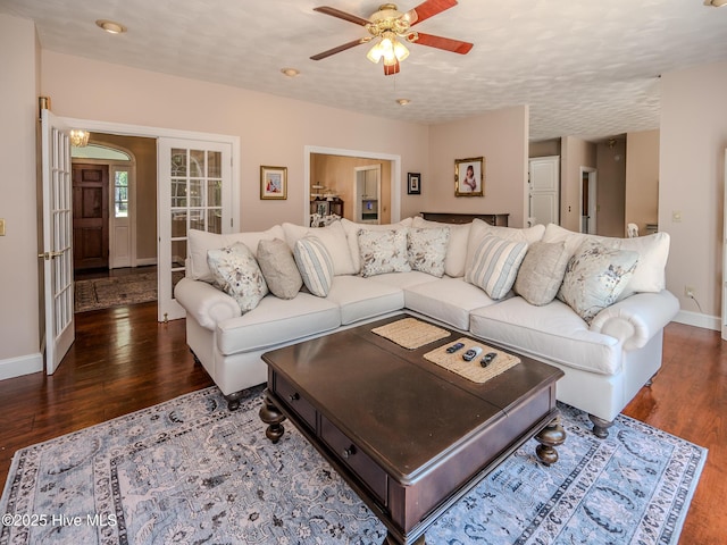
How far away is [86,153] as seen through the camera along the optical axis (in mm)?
7445

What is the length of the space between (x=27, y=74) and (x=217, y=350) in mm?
2472

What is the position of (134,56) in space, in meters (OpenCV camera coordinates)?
(-2.06, -1.94, 3.49)

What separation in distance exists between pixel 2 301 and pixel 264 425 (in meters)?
2.24

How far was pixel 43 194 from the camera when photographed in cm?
269

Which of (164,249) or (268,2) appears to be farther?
(164,249)

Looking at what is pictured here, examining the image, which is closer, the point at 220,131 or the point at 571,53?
the point at 571,53

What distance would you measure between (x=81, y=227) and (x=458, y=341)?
8.03 m

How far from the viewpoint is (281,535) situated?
147 cm

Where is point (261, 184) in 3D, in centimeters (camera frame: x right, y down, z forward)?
(-124, -107, 472)

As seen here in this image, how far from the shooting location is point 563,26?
2881 millimetres

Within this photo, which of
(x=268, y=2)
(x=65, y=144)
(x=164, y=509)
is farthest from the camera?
(x=65, y=144)

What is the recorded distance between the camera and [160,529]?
149 cm

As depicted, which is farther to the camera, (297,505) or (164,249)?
(164,249)

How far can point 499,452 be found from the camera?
146 cm

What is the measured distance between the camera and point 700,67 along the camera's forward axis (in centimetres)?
375

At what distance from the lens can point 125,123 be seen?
3764 mm

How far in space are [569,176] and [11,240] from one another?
8.10 meters

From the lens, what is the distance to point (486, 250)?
316 centimetres

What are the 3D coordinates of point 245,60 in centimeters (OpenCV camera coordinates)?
(-108, -195, 358)

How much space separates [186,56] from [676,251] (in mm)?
5177

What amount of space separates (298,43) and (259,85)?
1.31 m

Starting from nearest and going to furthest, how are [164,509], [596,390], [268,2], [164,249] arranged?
[164,509] → [596,390] → [268,2] → [164,249]
